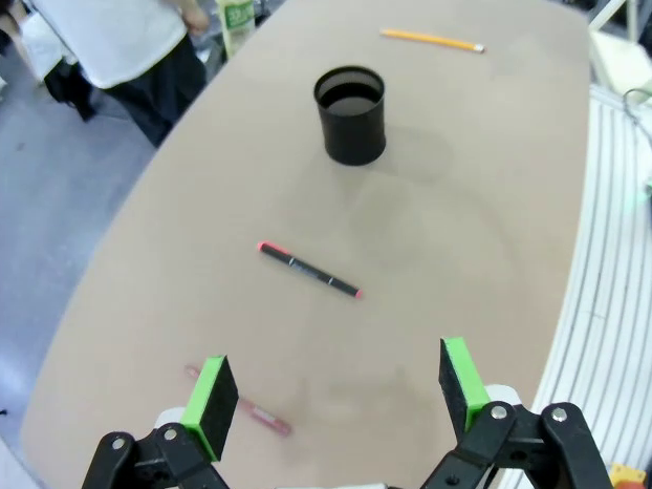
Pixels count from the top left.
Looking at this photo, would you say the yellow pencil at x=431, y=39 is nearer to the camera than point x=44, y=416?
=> no
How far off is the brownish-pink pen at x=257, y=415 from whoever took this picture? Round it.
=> 38 centimeters
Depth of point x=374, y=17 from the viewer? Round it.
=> 61 centimeters
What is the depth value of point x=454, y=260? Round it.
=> 42 centimeters
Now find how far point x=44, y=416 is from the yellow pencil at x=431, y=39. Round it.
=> 86 centimeters
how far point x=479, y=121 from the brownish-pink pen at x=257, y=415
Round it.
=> 48 centimeters
